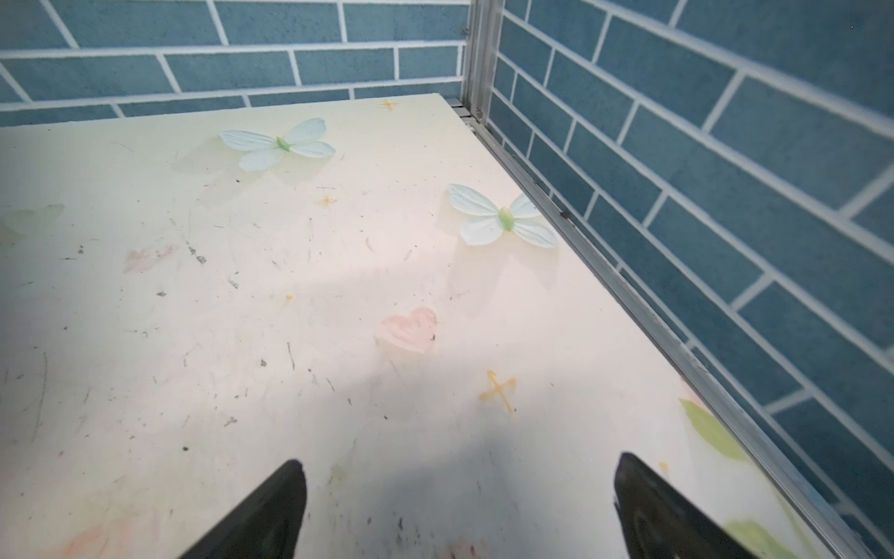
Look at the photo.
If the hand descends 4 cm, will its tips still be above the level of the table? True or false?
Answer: true
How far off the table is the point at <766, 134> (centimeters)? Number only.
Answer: 10
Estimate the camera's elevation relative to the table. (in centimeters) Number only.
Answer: 18
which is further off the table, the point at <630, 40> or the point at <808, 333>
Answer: point at <630, 40>
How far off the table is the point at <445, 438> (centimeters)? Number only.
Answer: 0
